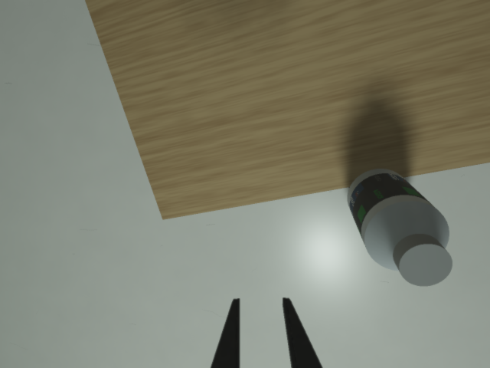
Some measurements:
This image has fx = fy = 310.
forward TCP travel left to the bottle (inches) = 2.4
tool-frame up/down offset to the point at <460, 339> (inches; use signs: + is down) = +7.3
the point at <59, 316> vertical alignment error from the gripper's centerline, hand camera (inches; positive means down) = +9.2
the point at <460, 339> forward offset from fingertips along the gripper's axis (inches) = 4.3
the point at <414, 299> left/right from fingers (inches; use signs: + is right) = +6.8
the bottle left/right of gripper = right
